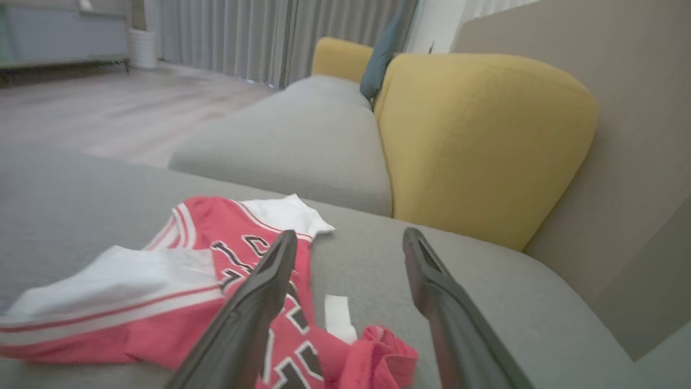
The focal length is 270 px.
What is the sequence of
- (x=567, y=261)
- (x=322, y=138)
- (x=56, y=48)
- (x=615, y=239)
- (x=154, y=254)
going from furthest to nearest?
(x=56, y=48) → (x=322, y=138) → (x=567, y=261) → (x=615, y=239) → (x=154, y=254)

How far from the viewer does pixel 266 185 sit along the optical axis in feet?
2.032

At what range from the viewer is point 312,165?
0.658 meters

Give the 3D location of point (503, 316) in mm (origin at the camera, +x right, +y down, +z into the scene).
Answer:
(198, 126, 330)

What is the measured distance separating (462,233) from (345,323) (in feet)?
1.438

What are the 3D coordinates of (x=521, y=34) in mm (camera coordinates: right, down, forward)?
(598, -619, 878)

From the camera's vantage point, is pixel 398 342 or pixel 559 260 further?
pixel 559 260

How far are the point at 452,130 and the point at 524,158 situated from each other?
0.493 ft

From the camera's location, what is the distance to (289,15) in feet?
10.241

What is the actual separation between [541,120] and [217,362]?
0.608 m

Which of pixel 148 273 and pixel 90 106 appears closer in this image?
pixel 148 273

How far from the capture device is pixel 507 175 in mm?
530

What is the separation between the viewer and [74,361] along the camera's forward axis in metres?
0.188

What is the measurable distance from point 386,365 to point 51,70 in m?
3.408

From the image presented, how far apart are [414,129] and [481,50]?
2.649 feet

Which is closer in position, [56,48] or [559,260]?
[559,260]

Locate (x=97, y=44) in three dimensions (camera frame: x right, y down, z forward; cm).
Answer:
(-206.9, -143.2, 209.5)

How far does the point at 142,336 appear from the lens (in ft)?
0.660

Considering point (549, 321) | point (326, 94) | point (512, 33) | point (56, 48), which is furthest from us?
point (56, 48)

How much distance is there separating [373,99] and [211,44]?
2.761 meters

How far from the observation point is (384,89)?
5.040 ft

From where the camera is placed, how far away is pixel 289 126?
2.739 feet

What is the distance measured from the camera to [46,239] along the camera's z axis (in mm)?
268
